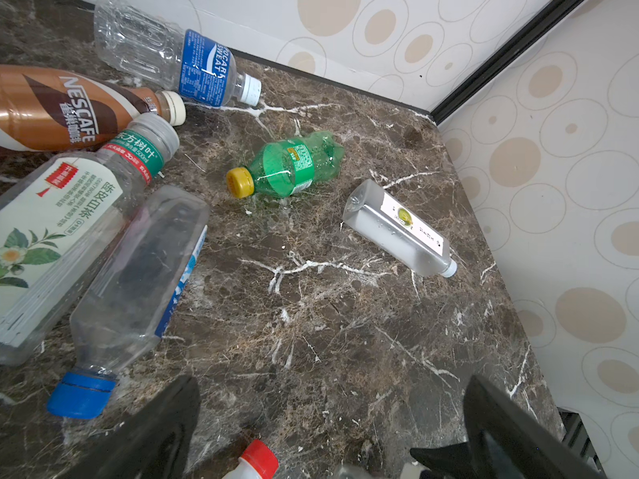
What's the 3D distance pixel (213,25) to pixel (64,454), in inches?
19.0 in
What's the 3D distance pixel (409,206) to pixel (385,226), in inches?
6.1 in
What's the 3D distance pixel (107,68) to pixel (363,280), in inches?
14.9 in
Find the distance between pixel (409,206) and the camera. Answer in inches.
19.4 in
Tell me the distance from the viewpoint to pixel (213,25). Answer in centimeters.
40.2 cm
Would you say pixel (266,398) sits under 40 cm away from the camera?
Yes
